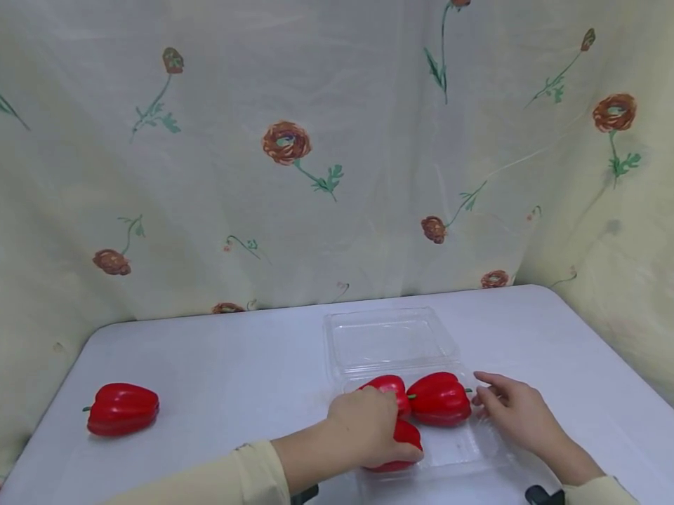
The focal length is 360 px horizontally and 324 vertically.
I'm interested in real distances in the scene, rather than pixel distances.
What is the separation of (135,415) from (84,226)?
336 millimetres

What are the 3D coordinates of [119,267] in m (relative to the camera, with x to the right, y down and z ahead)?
(-0.389, 0.030, 0.644)

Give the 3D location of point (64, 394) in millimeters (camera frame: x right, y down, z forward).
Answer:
(-446, 259, 591)

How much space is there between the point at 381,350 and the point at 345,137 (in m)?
0.424

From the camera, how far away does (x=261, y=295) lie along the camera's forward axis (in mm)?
759

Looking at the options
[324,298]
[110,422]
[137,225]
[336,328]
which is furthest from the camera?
[324,298]

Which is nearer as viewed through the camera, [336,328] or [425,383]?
[425,383]

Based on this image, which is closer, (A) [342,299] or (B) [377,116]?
(B) [377,116]

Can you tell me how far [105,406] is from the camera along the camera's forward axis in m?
0.525

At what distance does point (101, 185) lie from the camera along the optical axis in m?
0.534

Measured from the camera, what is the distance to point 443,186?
63.3 centimetres

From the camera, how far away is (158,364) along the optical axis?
634 mm

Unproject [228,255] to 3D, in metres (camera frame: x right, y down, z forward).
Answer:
(-0.202, 0.007, 0.669)

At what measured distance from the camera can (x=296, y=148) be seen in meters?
0.546

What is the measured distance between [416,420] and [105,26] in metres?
0.708

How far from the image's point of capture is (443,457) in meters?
0.511

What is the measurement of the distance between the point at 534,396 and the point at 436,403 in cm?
13.3

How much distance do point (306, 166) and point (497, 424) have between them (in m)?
0.494

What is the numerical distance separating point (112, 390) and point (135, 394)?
0.034 metres

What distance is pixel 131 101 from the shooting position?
46.0cm

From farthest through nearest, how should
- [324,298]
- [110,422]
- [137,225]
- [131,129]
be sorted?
[324,298]
[137,225]
[110,422]
[131,129]

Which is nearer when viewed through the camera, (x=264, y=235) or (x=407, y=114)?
(x=407, y=114)

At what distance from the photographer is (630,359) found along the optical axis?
65.0cm
